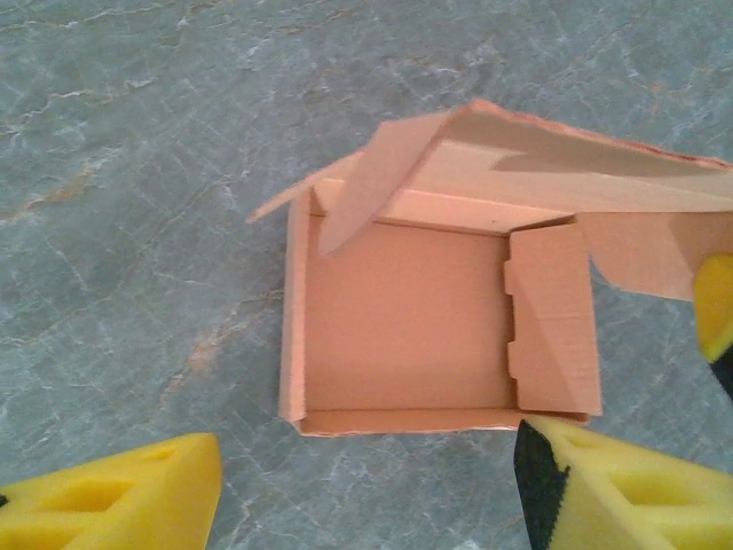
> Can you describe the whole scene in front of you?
An open cardboard box with nothing inside sits on a grey-green surface with pale, marble-like veins. Its lid is raised along the far side, with flaps sticking out. Yellow gripper parts, some with black areas, reach in from the lower corners and the right edge.
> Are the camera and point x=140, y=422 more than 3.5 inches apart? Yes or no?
yes
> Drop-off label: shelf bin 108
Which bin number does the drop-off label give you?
Bin 108
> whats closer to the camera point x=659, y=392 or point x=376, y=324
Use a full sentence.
Of point x=376, y=324 and point x=659, y=392, the one nearer the lens is point x=376, y=324.
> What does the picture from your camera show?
It shows an open, empty cardboard box on a grey-green marbled surface, with yellow gripper parts at the edges of the view.
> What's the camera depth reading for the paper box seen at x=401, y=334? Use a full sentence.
The camera's distance to the paper box seen at x=401, y=334 comes out to 9.3 inches.
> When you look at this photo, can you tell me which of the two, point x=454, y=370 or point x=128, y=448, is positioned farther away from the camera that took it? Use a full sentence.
In terms of distance to the camera, between point x=454, y=370 and point x=128, y=448 the larger belongs to point x=454, y=370.
